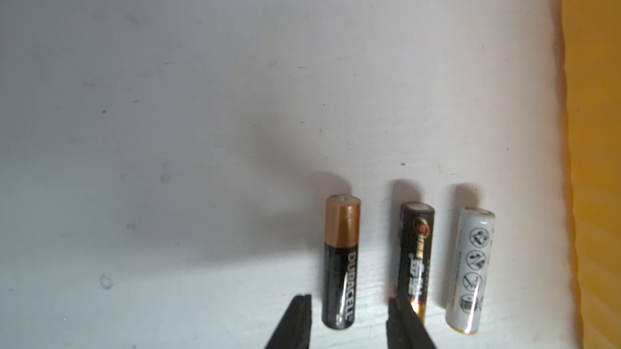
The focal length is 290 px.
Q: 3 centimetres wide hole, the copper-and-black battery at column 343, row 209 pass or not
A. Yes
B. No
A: A
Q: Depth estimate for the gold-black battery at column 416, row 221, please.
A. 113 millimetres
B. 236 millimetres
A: A
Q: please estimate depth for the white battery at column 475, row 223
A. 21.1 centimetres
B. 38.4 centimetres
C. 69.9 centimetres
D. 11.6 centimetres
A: D
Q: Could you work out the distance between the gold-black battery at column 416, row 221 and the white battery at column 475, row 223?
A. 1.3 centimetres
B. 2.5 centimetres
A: B
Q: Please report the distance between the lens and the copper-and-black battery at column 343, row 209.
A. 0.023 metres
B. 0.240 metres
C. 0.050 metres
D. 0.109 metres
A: D
